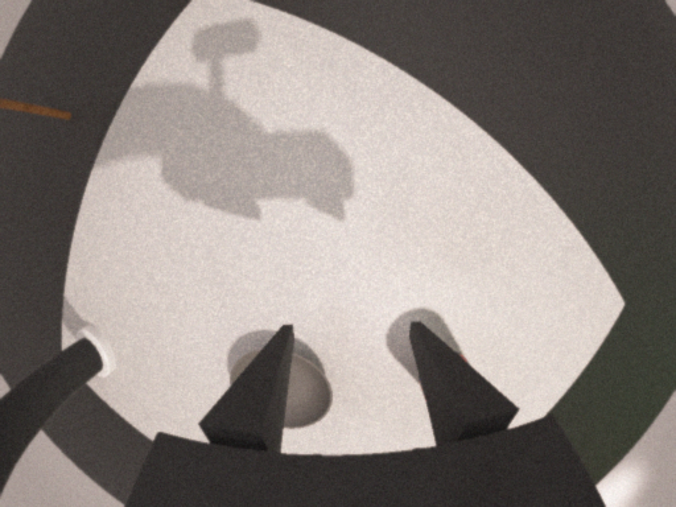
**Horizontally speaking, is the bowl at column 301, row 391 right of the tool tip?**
No.

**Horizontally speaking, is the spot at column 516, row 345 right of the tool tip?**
Yes.

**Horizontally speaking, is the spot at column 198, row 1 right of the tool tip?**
No.

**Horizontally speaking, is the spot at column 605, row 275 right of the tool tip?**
Yes.

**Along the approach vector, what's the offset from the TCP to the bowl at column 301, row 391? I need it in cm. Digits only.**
9.1

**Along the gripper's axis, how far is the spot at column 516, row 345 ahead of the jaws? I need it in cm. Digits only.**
9.1

